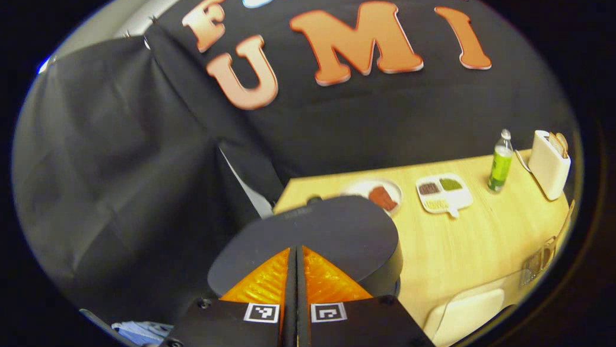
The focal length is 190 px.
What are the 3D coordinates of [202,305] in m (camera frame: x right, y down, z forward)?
(-0.047, 0.071, 0.058)

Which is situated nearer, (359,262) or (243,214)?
(359,262)

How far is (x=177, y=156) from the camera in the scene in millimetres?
677

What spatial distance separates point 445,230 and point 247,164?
3.151 ft

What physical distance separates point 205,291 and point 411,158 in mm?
1118

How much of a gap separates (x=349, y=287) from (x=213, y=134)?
98.7 centimetres

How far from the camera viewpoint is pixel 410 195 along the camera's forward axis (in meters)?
0.51

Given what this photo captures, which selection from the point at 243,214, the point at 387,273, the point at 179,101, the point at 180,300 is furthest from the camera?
the point at 243,214

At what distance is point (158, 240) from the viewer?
1.668 feet

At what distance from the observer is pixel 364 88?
0.53 m

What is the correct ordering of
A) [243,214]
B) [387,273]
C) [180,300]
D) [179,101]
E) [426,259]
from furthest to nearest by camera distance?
[243,214]
[179,101]
[180,300]
[426,259]
[387,273]

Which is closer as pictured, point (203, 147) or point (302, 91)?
point (302, 91)

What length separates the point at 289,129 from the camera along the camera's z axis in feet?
2.40

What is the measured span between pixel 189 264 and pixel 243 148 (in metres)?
0.70

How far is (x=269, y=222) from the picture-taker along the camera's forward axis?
21.8cm

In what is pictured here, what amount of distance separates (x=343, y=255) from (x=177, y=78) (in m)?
1.03

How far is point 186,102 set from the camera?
2.441 feet

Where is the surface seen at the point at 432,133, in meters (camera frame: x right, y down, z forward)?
(0.431, -0.151, 0.538)

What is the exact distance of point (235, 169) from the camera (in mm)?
1030

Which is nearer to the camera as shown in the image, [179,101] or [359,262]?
[359,262]

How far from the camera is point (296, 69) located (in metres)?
0.55

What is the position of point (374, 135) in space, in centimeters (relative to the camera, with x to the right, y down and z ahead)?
(23.5, -14.8, 62.5)

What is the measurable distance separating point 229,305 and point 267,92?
2.377 feet
